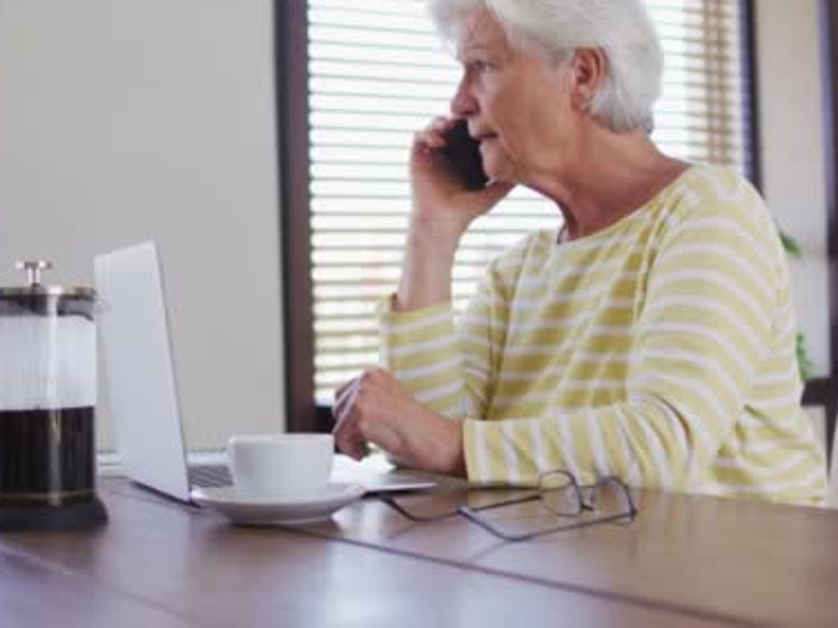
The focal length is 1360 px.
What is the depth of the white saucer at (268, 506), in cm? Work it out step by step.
Edges: (192, 499), (364, 494)
Physical span ≈ 13.4 cm
Span in pixels = √((364 − 192)² + (499 − 494)²) = 172 px
Distance = focal length × physical span ÷ span in pixels = 1360 × 13.4 ÷ 172 = 106.0 cm
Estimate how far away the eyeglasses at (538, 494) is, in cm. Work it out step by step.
Edges: (402, 516), (630, 486)
Physical span ≈ 18.9 cm
Span in pixels = √((630 − 402)² + (516 − 486)²) = 230 px
Distance = focal length × physical span ÷ span in pixels = 1360 × 18.9 ÷ 230 = 111.8 cm
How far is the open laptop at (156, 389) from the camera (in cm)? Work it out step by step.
Edges: (104, 253), (384, 492)
Physical span ≈ 32.7 cm
Span in pixels = √((384 − 104)² + (492 − 253)²) = 368 px
Distance = focal length × physical span ÷ span in pixels = 1360 × 32.7 ÷ 368 = 120.8 cm
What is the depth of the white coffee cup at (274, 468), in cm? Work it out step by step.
Edges: (229, 466), (333, 463)
Physical span ≈ 8.5 cm
Span in pixels = √((333 − 229)² + (466 − 463)²) = 104 px
Distance = focal length × physical span ÷ span in pixels = 1360 × 8.5 ÷ 104 = 111.2 cm
